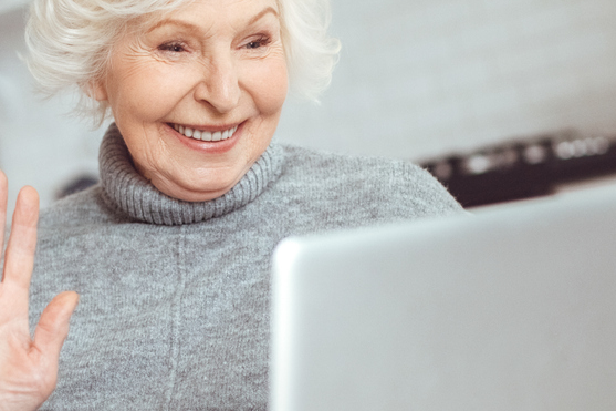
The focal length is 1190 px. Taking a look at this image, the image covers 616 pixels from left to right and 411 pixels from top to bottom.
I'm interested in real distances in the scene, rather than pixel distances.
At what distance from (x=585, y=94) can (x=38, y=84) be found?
5.54ft

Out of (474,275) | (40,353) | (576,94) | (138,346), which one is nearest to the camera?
(474,275)

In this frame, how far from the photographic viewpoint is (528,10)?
9.39 ft

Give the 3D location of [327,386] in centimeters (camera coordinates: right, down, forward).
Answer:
(1, 10, 64)

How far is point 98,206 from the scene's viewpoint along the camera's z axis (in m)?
1.40

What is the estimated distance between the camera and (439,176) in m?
2.62

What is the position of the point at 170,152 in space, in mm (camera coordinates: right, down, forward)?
(-147, -57, 1281)

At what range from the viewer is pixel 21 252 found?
106 cm

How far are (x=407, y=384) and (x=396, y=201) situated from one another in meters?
0.61

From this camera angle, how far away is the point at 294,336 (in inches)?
24.8

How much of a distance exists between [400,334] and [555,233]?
11cm

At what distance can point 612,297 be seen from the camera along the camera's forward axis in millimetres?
721

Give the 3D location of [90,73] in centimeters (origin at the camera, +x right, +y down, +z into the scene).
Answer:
(-25, -15, 138)

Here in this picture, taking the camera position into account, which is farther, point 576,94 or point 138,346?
point 576,94

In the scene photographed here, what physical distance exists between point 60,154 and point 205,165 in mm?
2267

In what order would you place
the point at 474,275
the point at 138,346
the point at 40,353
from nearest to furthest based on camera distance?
the point at 474,275 → the point at 40,353 → the point at 138,346

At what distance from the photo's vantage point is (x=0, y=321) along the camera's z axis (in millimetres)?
1028

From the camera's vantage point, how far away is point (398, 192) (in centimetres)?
127

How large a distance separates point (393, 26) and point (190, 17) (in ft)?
6.03

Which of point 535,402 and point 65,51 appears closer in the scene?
point 535,402

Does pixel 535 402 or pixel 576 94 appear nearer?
pixel 535 402

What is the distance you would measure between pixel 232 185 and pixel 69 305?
1.08ft

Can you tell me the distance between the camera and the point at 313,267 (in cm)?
63
